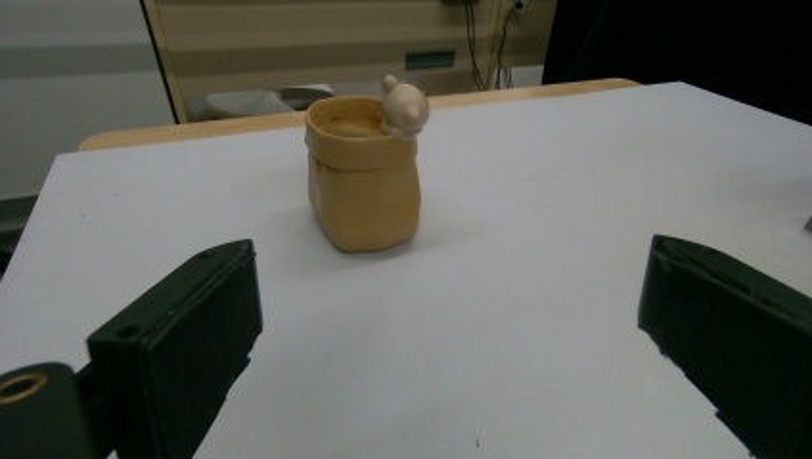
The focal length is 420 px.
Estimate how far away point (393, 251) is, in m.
0.278
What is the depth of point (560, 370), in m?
0.208
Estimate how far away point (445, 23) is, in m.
1.499
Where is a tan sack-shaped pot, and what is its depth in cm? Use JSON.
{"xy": [362, 167], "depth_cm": 23.9}
